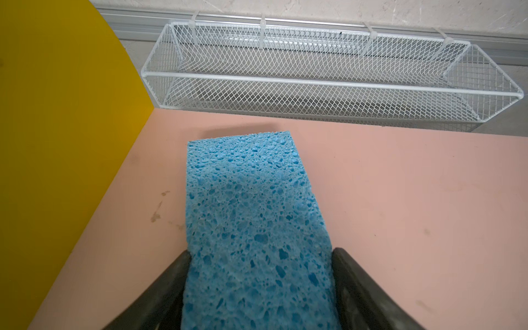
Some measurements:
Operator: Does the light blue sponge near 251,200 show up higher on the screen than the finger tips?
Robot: yes
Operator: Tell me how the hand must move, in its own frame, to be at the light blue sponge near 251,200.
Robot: left 0.6cm, up 2.5cm and forward 1.6cm
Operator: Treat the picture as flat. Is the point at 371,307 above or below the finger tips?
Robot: below
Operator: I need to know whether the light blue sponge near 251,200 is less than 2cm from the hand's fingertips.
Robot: no
